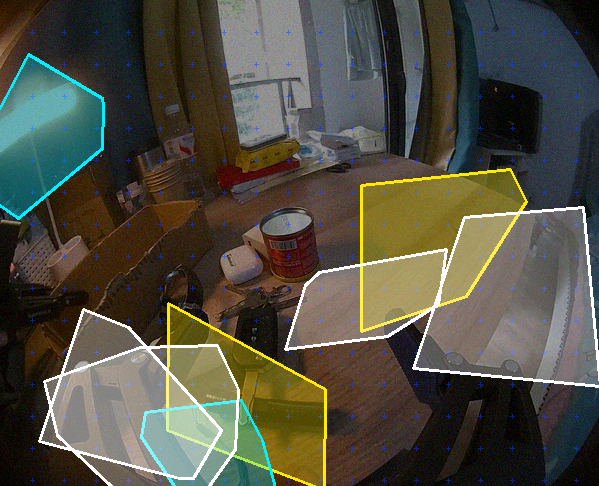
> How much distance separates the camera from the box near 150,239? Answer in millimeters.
314 mm
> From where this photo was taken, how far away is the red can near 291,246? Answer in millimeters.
218 mm
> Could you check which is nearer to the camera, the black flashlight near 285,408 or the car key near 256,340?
the black flashlight
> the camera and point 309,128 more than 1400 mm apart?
yes
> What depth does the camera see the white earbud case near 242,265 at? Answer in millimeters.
246 mm
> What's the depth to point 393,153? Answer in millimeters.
1001 mm
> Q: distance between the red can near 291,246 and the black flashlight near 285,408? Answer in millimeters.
141 mm
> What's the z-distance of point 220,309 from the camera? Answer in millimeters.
223 mm
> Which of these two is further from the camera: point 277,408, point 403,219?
point 403,219
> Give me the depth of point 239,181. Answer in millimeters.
451 mm
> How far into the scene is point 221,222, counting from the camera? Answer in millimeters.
377 mm
